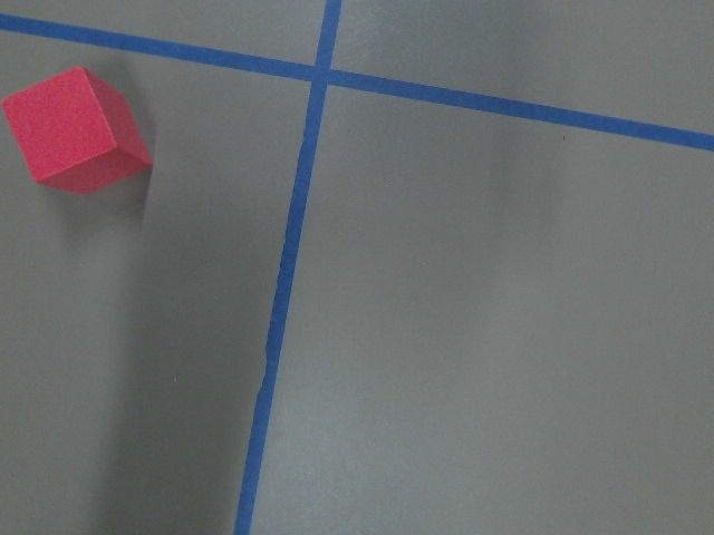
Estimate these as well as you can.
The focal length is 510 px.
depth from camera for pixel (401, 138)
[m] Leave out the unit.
0.331
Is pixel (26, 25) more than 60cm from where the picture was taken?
no
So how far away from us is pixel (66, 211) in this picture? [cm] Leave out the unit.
33.1
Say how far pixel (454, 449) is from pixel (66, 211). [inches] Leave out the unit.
11.6
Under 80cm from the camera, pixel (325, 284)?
yes
